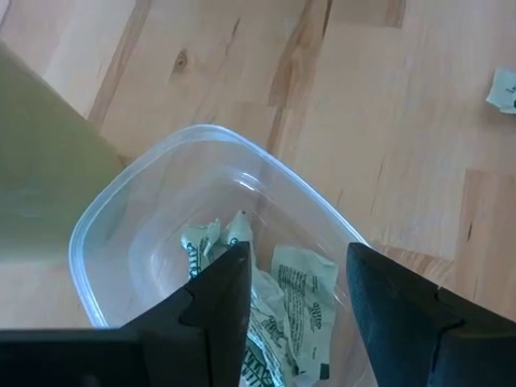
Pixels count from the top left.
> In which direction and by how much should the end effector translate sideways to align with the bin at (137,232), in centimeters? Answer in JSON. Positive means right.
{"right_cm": -8.2}
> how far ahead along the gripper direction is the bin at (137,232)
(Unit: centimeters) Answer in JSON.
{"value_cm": 7.4}
